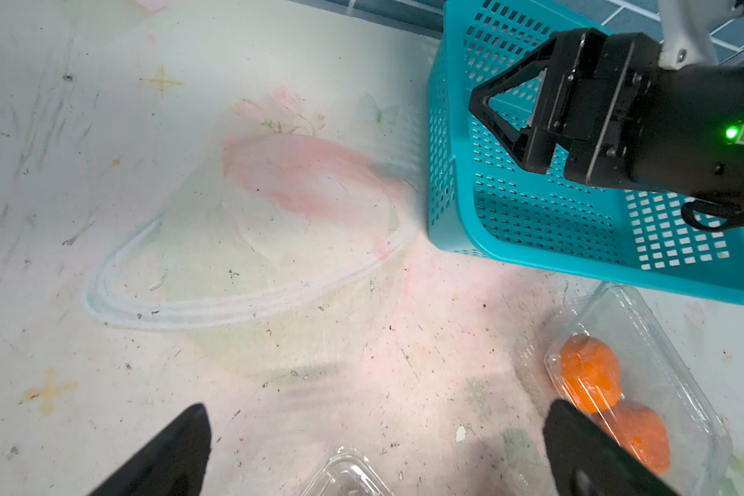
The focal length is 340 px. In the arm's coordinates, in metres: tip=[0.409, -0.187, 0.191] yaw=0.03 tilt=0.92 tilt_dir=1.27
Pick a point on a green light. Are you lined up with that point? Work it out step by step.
Green light: at (731, 131)
Going straight down, the gripper lands at: (281, 377)
Gap right in the image ≈ 0.128 m
Gap up in the image ≈ 0.086 m
Image right, in the arm's axes = (cos(yaw), sin(yaw)) = (cos(0.03), sin(0.03)) = (1.000, 0.030)
Image up, in the arm's axes = (-sin(yaw), cos(yaw)) = (-0.030, 1.000)
Move = gap right × image right + gap up × image up = 0.128 × (1.000, 0.030) + 0.086 × (-0.030, 1.000) = (0.125, 0.090) m
Goal = tip + move = (0.409, -0.187) + (0.125, 0.090) = (0.534, -0.097) m
Length of the move = √(0.125² + 0.090²) = 0.154 m
Lined up (within 0.02 m)? 0.154 ≥ 0.02, so no
